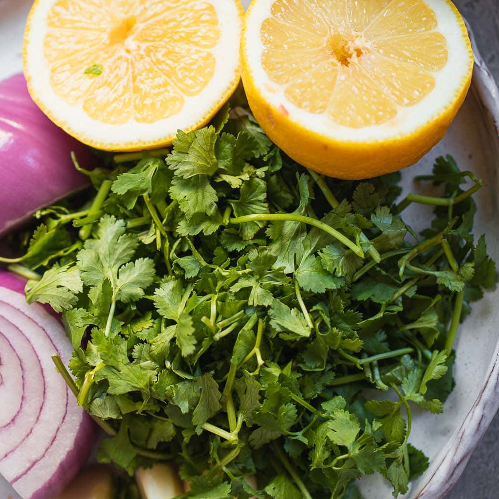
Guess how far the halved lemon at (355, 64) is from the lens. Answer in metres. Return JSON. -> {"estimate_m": 0.343}
